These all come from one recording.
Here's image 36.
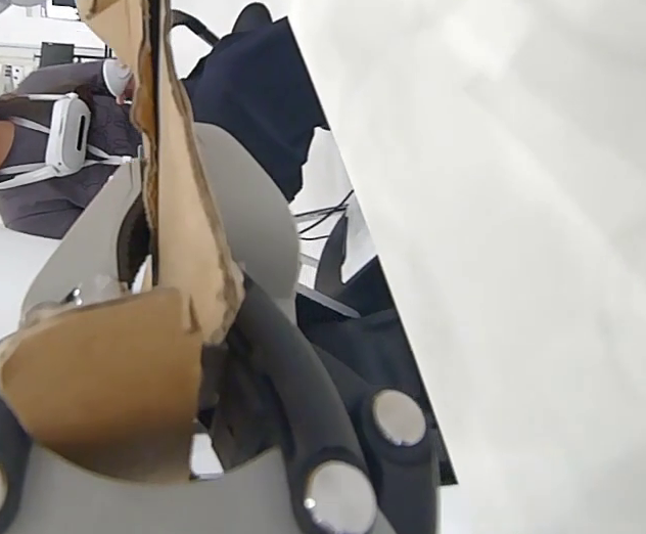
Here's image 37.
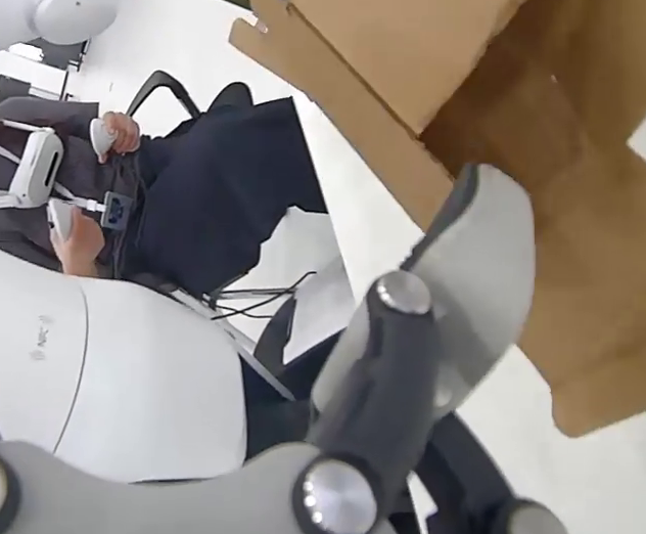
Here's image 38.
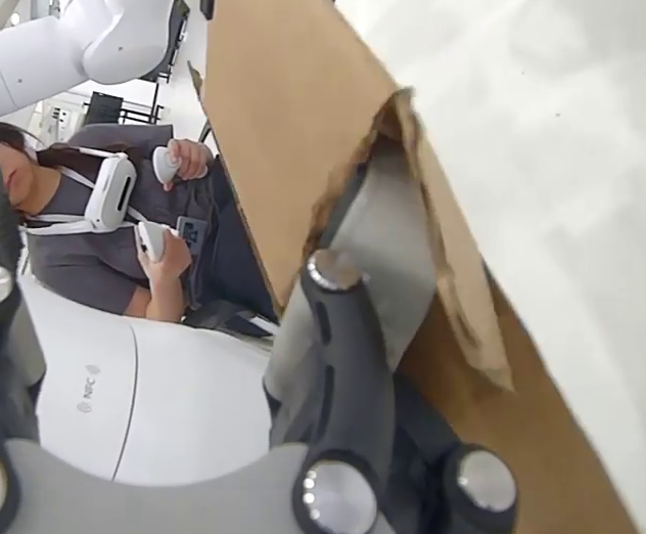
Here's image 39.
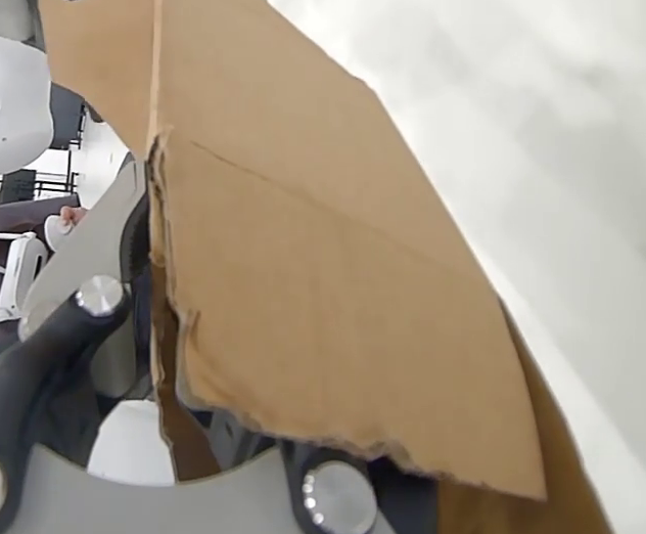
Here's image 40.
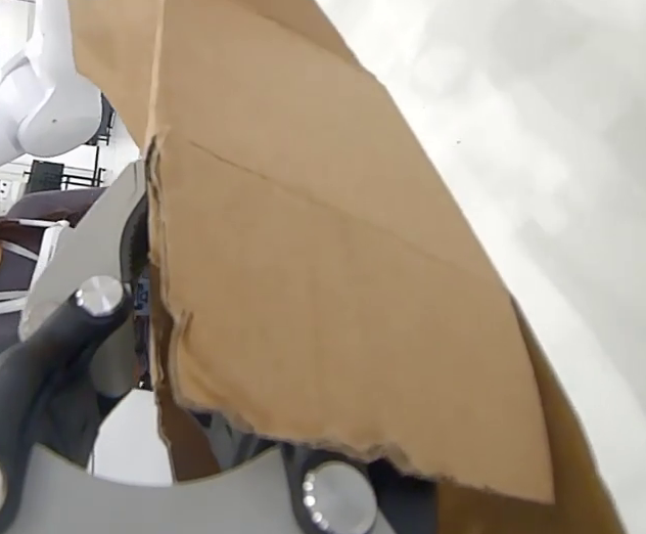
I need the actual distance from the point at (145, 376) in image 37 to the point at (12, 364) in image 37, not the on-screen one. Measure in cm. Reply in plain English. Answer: Between the point at (145, 376) in image 37 and the point at (12, 364) in image 37, the distance is 11.8 centimeters.
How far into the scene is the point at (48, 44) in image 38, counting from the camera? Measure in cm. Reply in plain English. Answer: The point at (48, 44) in image 38 sits 42.9 centimeters from the camera.
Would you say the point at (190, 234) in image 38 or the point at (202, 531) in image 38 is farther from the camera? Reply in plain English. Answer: Of the point at (190, 234) in image 38 and the point at (202, 531) in image 38, the camera is farther from the point at (190, 234) in image 38.
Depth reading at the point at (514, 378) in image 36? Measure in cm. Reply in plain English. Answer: The range from the camera to the point at (514, 378) in image 36 is 29.8 centimeters.
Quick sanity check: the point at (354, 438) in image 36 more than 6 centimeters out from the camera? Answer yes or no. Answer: Yes.
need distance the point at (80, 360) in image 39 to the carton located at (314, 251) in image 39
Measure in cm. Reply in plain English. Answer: In the real scene, the point at (80, 360) in image 39 and the carton located at (314, 251) in image 39 are separated by 4.3 centimeters, point to point.
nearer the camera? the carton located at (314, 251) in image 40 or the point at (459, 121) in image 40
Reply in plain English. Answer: Of the carton located at (314, 251) in image 40 and the point at (459, 121) in image 40, nearest the camera position is the carton located at (314, 251) in image 40.
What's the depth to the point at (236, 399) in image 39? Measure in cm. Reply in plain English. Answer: From the lens, the point at (236, 399) in image 39 is about 6.7 centimeters away.
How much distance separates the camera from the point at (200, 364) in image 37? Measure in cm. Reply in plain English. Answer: The point at (200, 364) in image 37 is at a depth of 49.5 centimeters.
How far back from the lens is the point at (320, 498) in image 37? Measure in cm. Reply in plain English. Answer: From where the picture was taken, the point at (320, 498) in image 37 is about 6.6 centimeters away.
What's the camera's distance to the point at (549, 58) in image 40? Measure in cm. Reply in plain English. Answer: In camera coordinates, the point at (549, 58) in image 40 has a depth of 27.6 centimeters.
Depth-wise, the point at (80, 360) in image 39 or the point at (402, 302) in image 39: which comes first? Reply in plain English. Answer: Of the point at (402, 302) in image 39 and the point at (80, 360) in image 39, the one nearer the lens is the point at (80, 360) in image 39.
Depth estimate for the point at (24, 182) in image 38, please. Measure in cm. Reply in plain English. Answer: The camera is separated from the point at (24, 182) in image 38 by 87.1 centimeters.
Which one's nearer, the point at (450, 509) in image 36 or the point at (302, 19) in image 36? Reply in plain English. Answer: In the depth comparison of the point at (450, 509) in image 36 and the point at (302, 19) in image 36, the closer one is the point at (302, 19) in image 36.
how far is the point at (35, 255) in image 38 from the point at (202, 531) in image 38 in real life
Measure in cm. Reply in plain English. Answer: distance from the point at (202, 531) in image 38 to the point at (35, 255) in image 38 is roughly 109.6 centimeters
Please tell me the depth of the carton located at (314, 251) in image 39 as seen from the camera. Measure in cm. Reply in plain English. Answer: The carton located at (314, 251) in image 39 appears at a camera distance of 9.0 centimeters.
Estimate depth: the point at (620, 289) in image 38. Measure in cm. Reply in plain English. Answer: The camera sees the point at (620, 289) in image 38 at a depth of 27.7 centimeters.
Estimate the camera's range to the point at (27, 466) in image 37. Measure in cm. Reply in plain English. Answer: The z-distance from the camera to the point at (27, 466) in image 37 is 6.0 centimeters.
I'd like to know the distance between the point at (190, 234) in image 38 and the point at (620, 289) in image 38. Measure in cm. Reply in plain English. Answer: The point at (190, 234) in image 38 and the point at (620, 289) in image 38 sit about 80.8 centimeters from each other.
